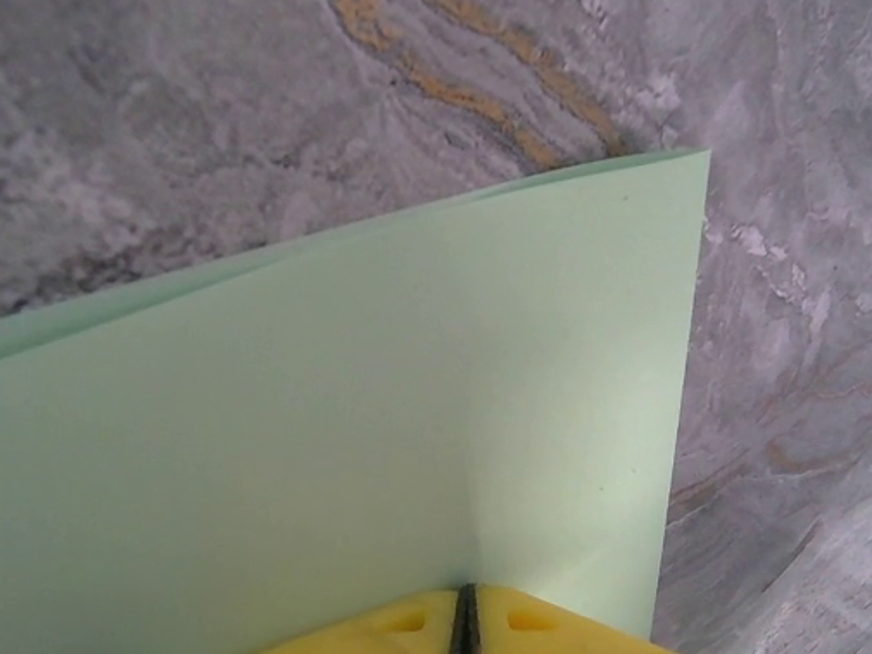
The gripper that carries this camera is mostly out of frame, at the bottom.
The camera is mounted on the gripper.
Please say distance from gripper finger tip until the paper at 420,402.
1.5 inches
